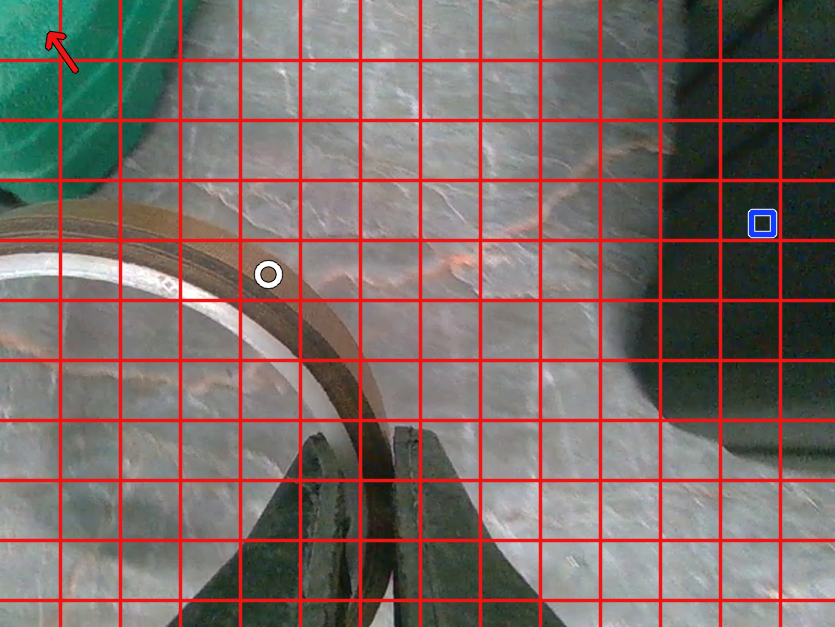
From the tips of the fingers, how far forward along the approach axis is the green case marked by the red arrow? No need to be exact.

6 cm

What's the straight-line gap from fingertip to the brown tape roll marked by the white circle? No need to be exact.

4 cm

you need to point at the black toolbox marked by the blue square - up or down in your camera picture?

up

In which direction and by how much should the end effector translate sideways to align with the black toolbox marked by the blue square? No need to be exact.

right: 8 cm

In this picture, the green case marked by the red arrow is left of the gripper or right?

left

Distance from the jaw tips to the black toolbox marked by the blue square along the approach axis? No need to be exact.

4 cm

